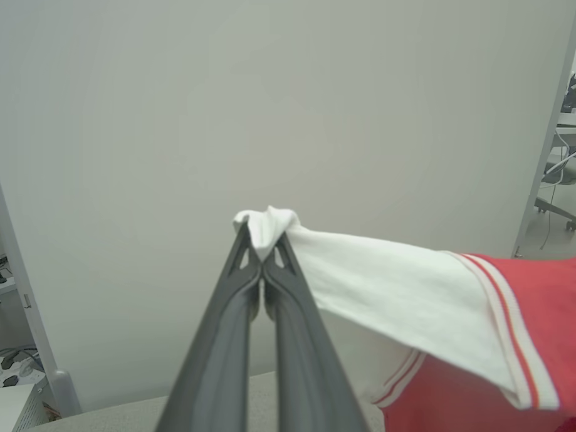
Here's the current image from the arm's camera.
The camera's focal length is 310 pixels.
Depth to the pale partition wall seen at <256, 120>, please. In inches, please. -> 22.3
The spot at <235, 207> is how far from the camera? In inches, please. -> 24.3
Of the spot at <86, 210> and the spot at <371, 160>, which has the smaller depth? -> spot at <86, 210>
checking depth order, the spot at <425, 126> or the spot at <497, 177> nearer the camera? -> spot at <425, 126>
